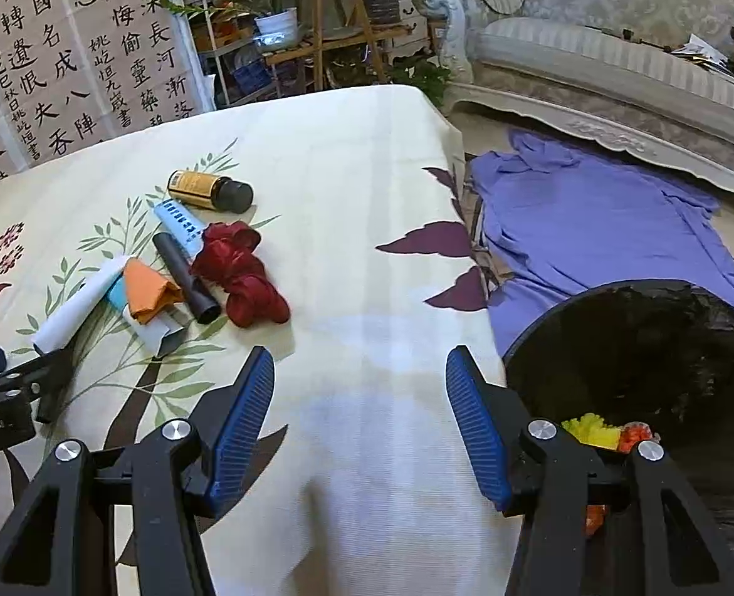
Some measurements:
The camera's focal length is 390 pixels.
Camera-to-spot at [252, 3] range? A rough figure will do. 103 cm.
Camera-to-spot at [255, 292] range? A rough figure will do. 16 cm.
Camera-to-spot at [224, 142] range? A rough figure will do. 32 cm.
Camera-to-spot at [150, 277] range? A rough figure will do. 17 cm.
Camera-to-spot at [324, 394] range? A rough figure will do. 15 cm.
